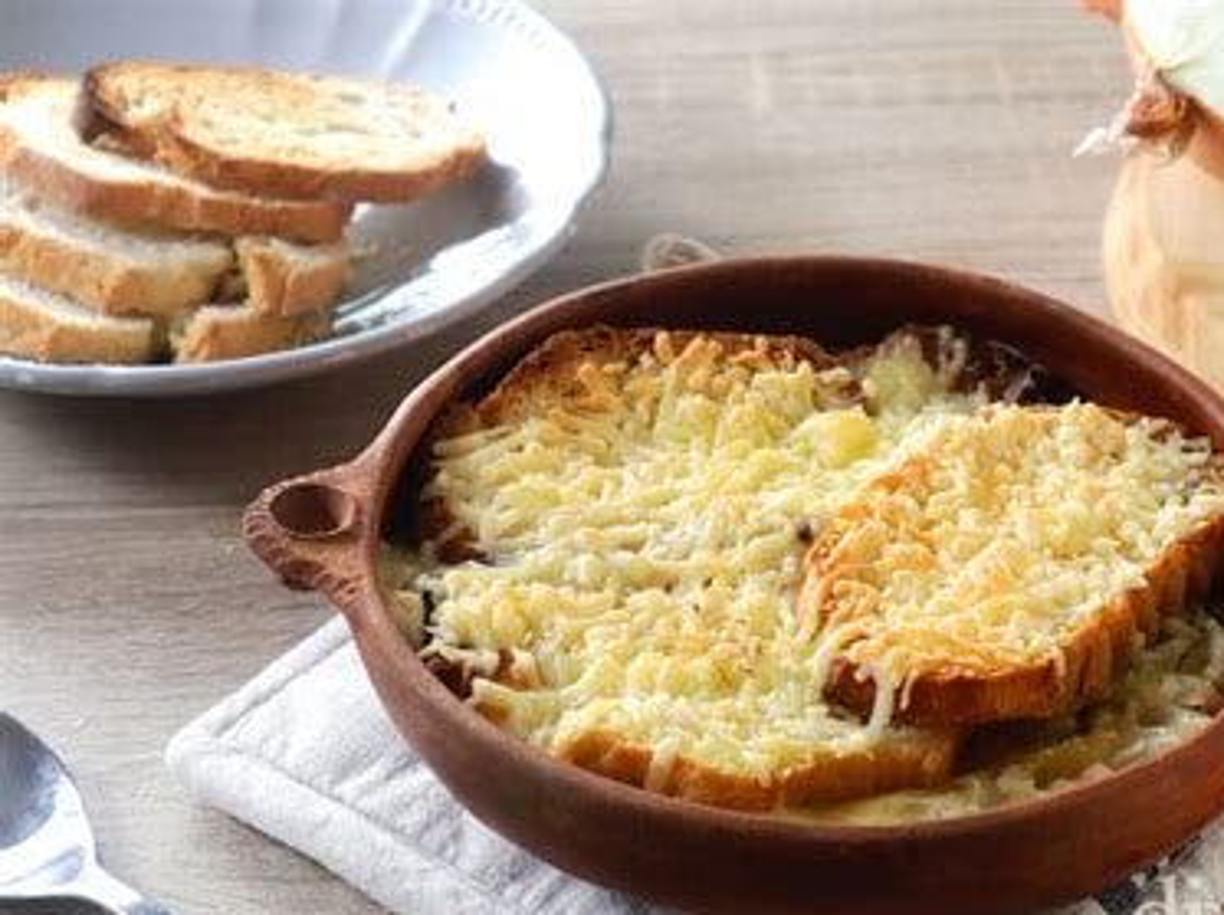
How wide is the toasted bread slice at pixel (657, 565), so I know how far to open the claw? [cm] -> 9.6 cm.
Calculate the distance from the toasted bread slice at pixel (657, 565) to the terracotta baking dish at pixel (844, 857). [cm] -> 9.1 cm.
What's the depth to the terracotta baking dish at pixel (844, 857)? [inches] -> 25.3 in.
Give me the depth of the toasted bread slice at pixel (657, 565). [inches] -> 27.9 in.
